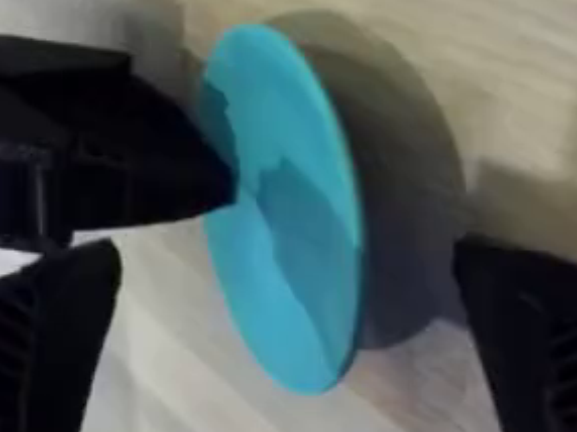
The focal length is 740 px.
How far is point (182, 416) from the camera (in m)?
0.35
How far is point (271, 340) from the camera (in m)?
0.25
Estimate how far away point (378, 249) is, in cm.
23.3
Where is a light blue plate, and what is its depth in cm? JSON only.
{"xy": [287, 239], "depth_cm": 23.0}
